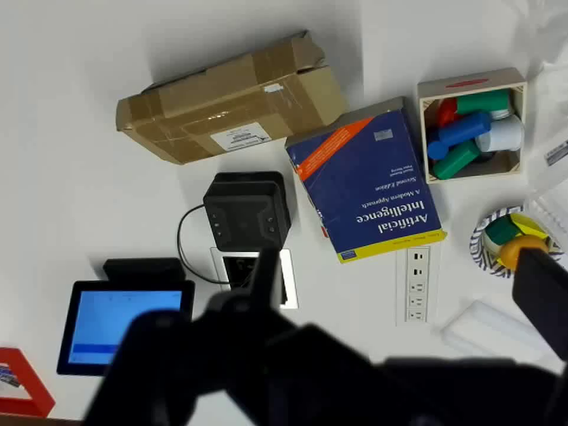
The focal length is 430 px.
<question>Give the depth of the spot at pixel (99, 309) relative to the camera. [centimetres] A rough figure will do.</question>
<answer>Approx. 89 centimetres</answer>
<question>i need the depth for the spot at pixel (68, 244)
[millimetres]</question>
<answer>Approx. 918 millimetres</answer>
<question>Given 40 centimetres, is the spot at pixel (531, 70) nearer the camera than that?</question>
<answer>No</answer>
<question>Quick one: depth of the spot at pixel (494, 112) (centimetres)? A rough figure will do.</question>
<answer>Approx. 54 centimetres</answer>
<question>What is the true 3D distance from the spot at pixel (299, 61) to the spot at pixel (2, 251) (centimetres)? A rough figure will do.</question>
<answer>Approx. 81 centimetres</answer>
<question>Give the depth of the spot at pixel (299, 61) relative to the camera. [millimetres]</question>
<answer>Approx. 525 millimetres</answer>
